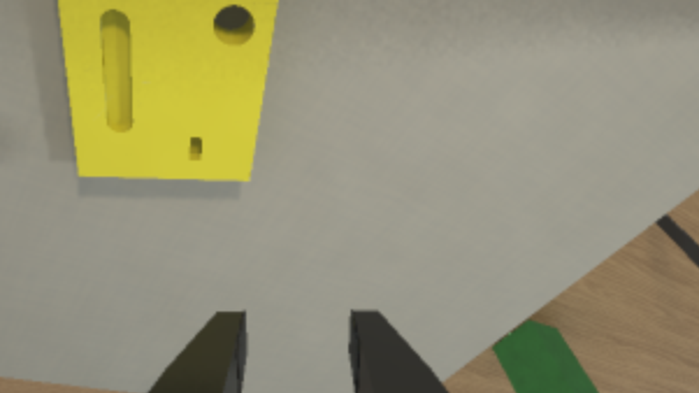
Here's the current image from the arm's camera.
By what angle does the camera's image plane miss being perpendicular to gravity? 45 degrees
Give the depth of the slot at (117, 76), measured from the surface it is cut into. 6 millimeters
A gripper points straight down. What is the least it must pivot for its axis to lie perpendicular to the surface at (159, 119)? 0 degrees
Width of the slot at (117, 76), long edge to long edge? 10 millimeters
